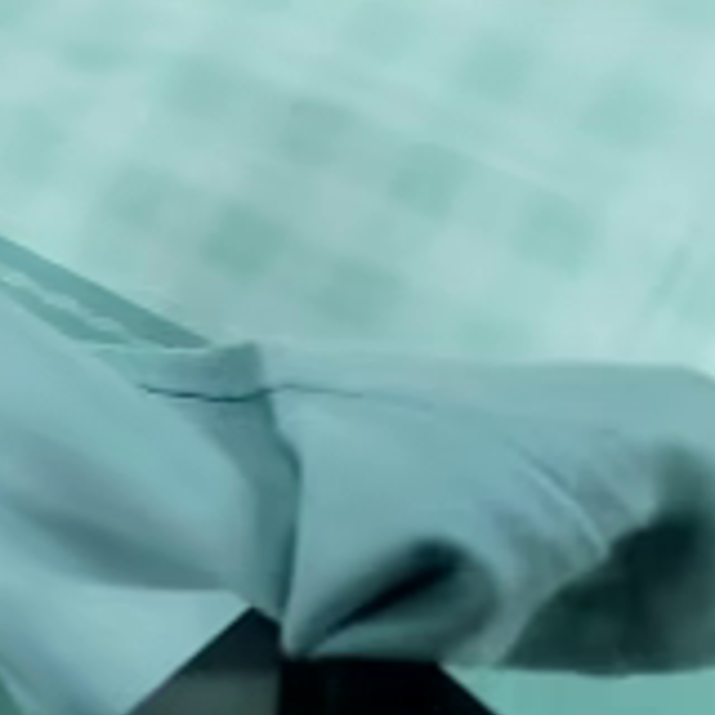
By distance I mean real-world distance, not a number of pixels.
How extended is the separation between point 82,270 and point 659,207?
33.3 cm

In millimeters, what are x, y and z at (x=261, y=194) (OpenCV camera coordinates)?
(-57, -97, 611)

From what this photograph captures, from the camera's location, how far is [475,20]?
62.0cm

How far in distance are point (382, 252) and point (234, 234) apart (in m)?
0.089

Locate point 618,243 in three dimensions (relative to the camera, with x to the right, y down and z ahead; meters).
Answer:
(0.140, -0.061, 0.565)

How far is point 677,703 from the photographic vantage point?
1.608 ft

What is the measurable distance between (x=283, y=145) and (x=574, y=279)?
190 mm

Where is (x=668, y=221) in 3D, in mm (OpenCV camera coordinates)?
(165, -72, 564)

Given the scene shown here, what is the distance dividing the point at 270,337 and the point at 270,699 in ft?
1.450

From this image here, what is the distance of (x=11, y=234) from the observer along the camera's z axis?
24.90 inches

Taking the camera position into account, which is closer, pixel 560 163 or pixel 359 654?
pixel 359 654

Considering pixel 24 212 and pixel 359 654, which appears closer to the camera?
pixel 359 654

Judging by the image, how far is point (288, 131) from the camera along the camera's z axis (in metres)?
0.620

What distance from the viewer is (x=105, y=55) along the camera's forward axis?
657 millimetres

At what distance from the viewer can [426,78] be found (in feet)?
2.018

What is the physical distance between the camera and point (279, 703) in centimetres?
15.6

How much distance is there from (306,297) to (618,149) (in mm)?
190

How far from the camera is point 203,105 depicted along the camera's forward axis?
634 mm

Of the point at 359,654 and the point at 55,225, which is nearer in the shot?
the point at 359,654

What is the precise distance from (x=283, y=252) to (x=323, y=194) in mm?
42

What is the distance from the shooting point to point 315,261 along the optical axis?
0.592 m
